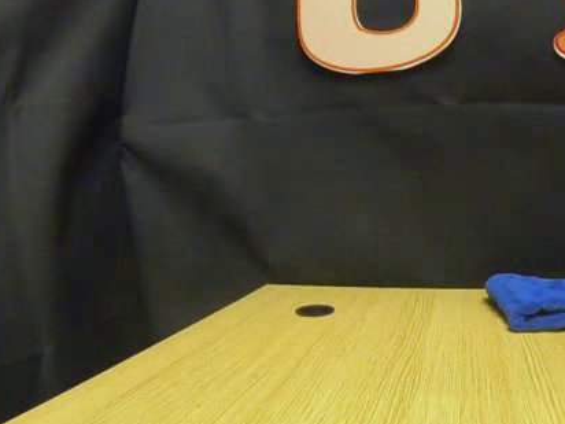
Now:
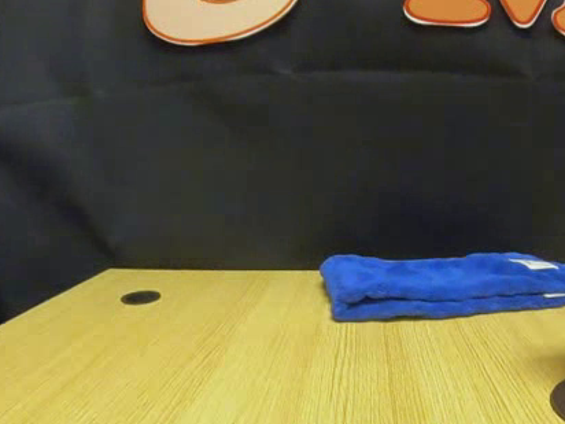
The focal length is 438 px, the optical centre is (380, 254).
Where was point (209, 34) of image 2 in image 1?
[372, 64]
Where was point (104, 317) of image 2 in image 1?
[286, 327]
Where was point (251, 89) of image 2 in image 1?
[419, 117]
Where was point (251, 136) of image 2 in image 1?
[420, 161]
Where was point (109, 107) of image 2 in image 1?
[273, 129]
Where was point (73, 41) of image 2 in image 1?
[228, 64]
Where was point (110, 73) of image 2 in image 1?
[272, 96]
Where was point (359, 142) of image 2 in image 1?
[521, 168]
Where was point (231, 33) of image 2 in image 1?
[394, 64]
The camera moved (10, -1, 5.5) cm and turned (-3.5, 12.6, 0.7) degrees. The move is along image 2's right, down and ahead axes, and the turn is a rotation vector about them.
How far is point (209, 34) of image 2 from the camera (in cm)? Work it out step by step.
Same point in image 1: (372, 64)
Lens distortion: too large to triangulate
Estimated depth ≈ 53.6 cm
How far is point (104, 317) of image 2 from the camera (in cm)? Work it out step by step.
Same point in image 1: (286, 327)
Lens distortion: too large to triangulate
Estimated depth ≈ 47.0 cm
